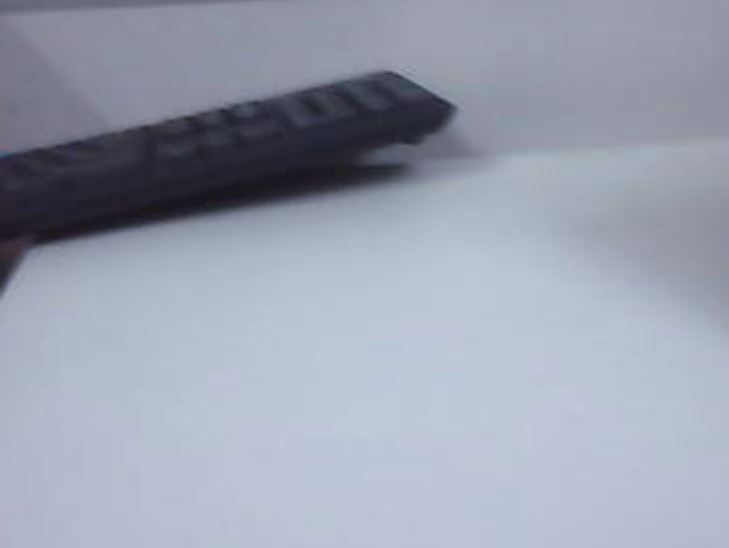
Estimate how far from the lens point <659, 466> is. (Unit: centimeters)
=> Around 27 centimeters.
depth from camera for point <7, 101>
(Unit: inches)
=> Around 24 inches.
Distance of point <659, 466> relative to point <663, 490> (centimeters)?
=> Around 1 centimeter.
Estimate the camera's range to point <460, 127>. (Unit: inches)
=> Around 24 inches.
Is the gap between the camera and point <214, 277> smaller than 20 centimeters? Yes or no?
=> No.
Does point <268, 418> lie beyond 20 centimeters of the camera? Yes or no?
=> Yes.
